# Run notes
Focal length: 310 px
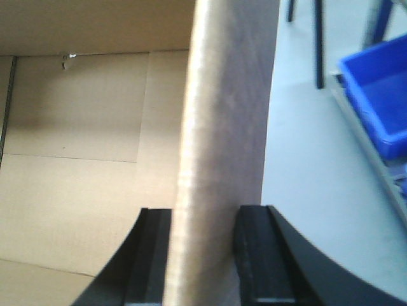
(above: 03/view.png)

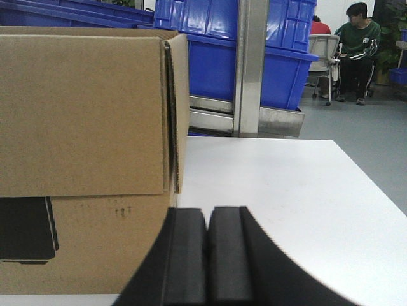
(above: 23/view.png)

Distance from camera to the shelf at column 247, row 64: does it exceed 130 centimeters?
no
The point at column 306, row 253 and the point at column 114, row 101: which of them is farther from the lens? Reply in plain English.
The point at column 306, row 253 is deeper.
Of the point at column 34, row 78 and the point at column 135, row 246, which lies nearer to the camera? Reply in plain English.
The point at column 34, row 78.
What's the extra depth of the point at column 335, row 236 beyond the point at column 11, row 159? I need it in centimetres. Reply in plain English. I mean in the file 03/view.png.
The gap is 61.3 centimeters.
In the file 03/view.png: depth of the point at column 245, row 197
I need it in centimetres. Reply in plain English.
Looks like 13.1 centimeters.
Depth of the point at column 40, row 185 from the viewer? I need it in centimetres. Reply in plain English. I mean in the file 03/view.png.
Its depth is about 37.8 centimeters.
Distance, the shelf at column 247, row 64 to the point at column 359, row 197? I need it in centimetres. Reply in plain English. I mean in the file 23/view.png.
They're about 38.2 centimeters apart.
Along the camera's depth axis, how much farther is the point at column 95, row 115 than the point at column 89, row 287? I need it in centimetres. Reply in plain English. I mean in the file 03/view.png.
Around 30.0 centimeters, I think.
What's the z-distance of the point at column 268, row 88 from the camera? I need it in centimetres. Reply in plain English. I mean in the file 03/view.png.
The camera is 18.9 centimeters from the point at column 268, row 88.
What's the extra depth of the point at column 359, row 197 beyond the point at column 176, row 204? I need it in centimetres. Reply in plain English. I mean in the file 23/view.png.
It's 11.8 centimeters farther away.
